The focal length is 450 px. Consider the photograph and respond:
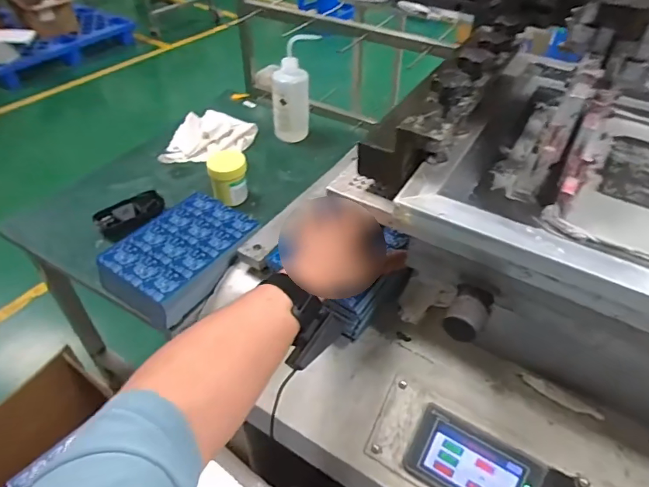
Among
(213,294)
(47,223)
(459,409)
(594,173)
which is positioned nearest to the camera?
(594,173)

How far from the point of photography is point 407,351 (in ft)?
1.841

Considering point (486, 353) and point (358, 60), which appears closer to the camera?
point (486, 353)

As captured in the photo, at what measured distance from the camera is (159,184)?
2.738 ft

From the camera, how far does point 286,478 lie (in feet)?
2.774

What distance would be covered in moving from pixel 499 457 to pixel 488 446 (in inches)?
0.60

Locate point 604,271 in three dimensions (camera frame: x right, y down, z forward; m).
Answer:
(0.215, 0.021, 0.346)

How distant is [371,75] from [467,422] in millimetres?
1898

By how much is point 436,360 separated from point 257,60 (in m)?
1.402

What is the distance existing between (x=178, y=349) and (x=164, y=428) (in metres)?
0.059

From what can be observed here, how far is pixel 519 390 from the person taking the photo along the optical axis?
0.525 meters

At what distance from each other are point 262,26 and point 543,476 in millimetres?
1568

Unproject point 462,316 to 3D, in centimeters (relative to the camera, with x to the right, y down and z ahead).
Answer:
(12.7, 6.7, 41.7)

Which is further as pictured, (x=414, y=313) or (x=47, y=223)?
(x=47, y=223)

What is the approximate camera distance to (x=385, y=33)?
1.290 meters

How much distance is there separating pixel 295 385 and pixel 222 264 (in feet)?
0.651

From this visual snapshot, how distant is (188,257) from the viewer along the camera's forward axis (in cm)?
63.3

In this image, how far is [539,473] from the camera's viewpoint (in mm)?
499

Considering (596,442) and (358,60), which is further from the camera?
(358,60)

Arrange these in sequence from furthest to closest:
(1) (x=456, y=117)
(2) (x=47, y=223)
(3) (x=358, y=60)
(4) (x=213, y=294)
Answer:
(3) (x=358, y=60) → (2) (x=47, y=223) → (4) (x=213, y=294) → (1) (x=456, y=117)

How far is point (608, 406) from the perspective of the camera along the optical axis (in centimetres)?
50.1

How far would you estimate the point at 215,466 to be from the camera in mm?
641

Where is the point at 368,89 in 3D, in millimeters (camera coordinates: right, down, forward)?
(213, -752, 2168)
